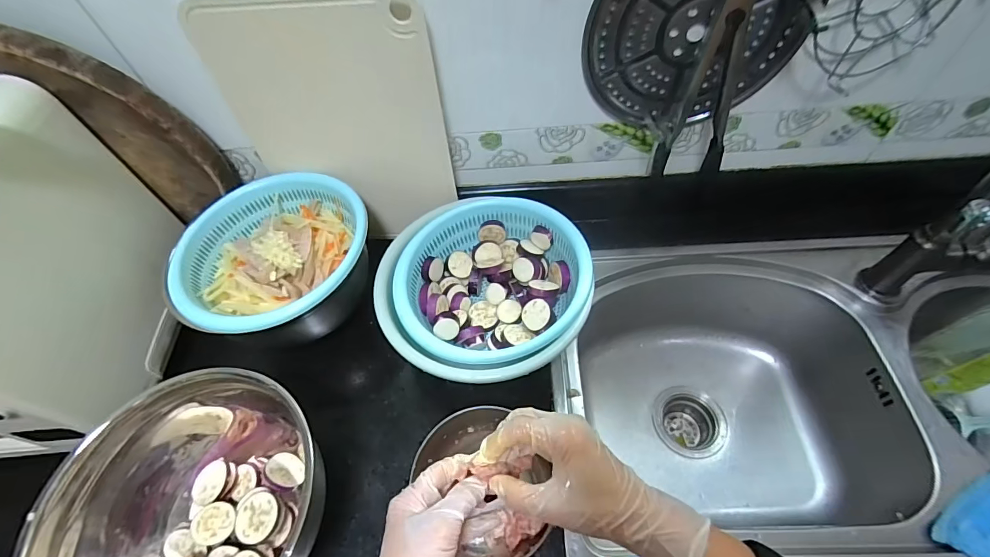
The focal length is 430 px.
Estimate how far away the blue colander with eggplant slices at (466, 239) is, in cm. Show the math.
Edges: (392, 285), (593, 285)
Physical span ≈ 24.8 cm
Span in pixels = 593 - 392 = 201 px
Depth = focal length · physical span / span in pixels = 430 · 24.8 / 201 = 53.1 cm
